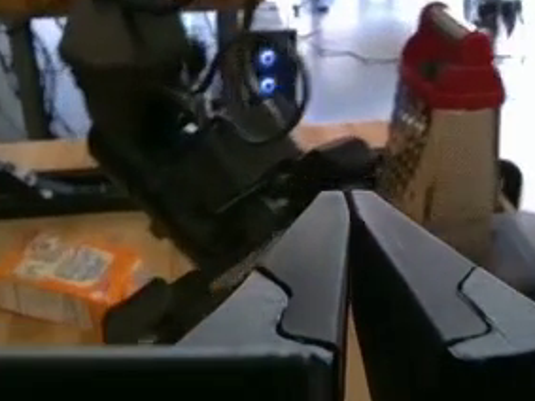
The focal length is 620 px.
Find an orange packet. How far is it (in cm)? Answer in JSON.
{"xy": [63, 277], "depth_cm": 54.2}
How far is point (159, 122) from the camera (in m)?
0.326
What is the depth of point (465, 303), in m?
0.067
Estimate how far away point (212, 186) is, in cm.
30.9
